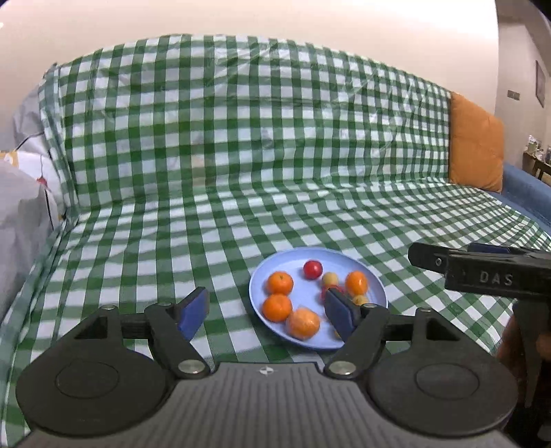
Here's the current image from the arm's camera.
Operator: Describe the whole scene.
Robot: A light blue plate holding several round orange and red fruits sits on a surface covered in green and white checked fabric. The same kind of pattern covers the upright back behind it, and an orange cushion leans at the right. Dark gripper parts fill the bottom of the view.
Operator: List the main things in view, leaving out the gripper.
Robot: Plate, round fruits, checked fabric, orange cushion
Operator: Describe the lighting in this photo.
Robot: The scene is evenly and brightly lit, with no harsh shadows on the checked fabric.
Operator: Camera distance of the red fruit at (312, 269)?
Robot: Depth: 38.8 centimeters.
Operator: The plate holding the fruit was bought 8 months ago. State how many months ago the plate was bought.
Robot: The plate was bought 8 months ago.
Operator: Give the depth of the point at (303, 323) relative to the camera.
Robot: Close to 28.8 centimeters.
